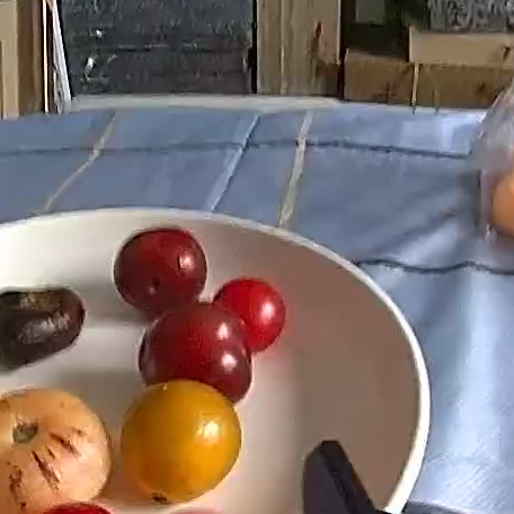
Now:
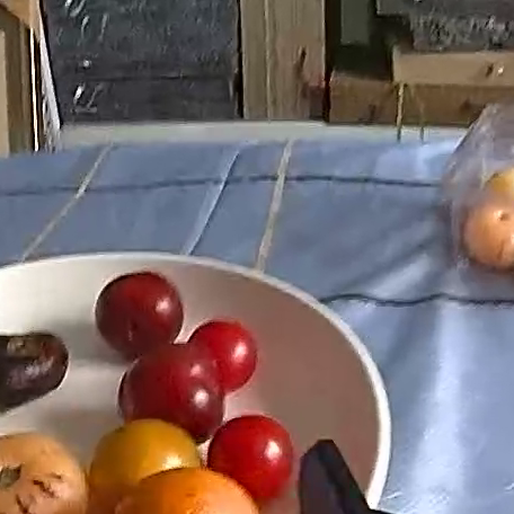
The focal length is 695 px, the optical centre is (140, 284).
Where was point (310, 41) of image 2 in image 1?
[326, 17]
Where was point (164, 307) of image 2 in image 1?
[187, 263]
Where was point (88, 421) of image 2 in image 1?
[106, 380]
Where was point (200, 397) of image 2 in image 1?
[226, 359]
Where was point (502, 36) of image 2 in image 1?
out of view
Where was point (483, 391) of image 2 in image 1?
out of view
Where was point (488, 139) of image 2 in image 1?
out of view
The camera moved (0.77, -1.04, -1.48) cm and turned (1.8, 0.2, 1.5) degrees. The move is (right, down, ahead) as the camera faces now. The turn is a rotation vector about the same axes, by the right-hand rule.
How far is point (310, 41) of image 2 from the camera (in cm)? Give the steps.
In image 1: (326, 17)
Lens distortion: too large to triangulate
Depth ≈ 122.0 cm
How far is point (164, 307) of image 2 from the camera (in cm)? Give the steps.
In image 1: (187, 263)
Lens distortion: small
With the camera's turn undone = (187, 263) rotated by (-1.8, -0.2, -1.5) degrees = (184, 284)
Disparity in y = 284 - 307 = -23 px
Pixels from centre = 284 - 284 = 0 px
Depth = (focal length × move down - pixels from centre × move ahead) / disparity = (695 × (-1.04) - 0 × (-1.48)) / (-23) = (-722.8 - 0) / (-23) = -722.8 / (-23) = 31.4 cm
